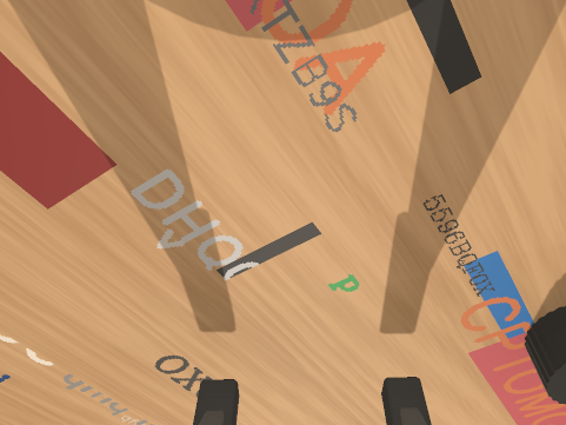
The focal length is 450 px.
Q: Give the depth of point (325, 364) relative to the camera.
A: 12.5 cm
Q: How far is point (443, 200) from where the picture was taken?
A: 9.0 cm
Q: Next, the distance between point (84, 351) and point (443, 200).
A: 9.9 cm
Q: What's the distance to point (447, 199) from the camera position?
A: 9.0 cm
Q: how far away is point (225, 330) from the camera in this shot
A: 11.7 cm
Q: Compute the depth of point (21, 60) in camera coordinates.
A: 7.6 cm
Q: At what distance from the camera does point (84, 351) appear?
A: 12.3 cm
